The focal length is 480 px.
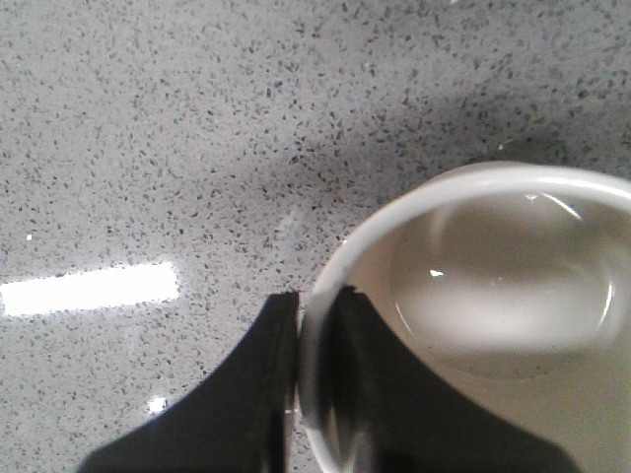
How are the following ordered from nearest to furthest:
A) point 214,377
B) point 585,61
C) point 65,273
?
point 214,377
point 585,61
point 65,273

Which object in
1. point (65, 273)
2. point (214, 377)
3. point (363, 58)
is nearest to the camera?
point (214, 377)

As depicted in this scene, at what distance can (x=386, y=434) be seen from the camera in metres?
0.063

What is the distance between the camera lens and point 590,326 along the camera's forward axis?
16.3 centimetres

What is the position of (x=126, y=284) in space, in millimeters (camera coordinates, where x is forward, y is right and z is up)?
(229, -89, -33)

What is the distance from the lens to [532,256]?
0.548 feet

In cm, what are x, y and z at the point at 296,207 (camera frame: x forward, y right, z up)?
(19.8, -0.8, 0.3)

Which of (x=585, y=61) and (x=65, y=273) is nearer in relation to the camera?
(x=585, y=61)

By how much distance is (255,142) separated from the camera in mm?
198

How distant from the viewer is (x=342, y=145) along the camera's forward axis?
0.188 m

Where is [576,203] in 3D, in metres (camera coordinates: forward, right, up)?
(0.152, 0.081, 0.003)

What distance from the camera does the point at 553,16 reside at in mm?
160

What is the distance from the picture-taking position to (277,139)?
0.195 m

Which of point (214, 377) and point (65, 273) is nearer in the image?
point (214, 377)

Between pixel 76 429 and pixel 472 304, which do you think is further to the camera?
pixel 76 429

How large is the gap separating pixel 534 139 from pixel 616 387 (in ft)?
0.269

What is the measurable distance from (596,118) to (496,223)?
47 millimetres

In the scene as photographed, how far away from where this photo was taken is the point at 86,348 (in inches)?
9.55

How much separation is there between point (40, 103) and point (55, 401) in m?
0.152

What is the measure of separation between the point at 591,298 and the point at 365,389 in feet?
0.398

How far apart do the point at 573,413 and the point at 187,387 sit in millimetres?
161

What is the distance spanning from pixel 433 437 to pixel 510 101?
13.6 centimetres

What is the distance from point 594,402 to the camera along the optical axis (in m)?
0.147
